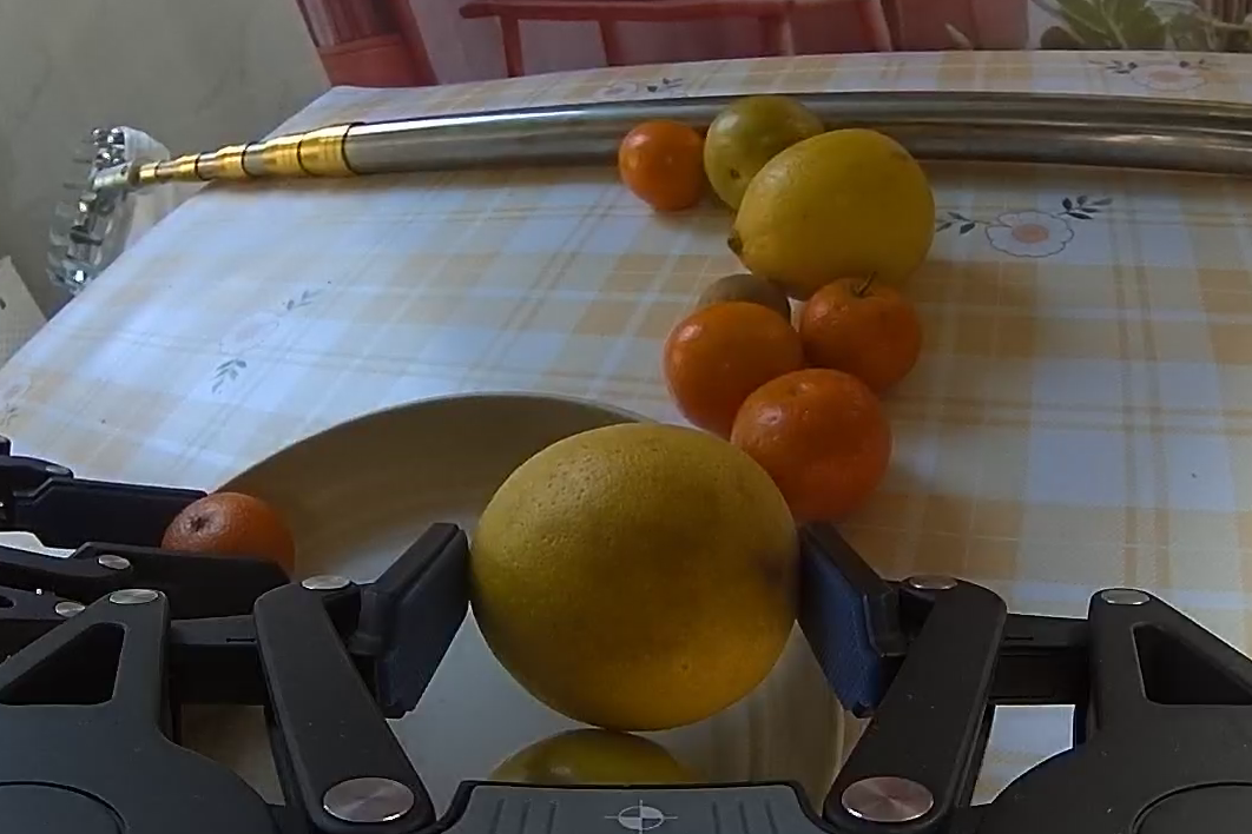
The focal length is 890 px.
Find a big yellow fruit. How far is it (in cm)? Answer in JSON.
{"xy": [634, 556], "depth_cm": 11.6}
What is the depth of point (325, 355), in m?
0.338
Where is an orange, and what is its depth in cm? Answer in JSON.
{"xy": [811, 429], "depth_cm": 20.3}
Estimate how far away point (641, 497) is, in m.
0.120
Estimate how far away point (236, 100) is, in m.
1.250
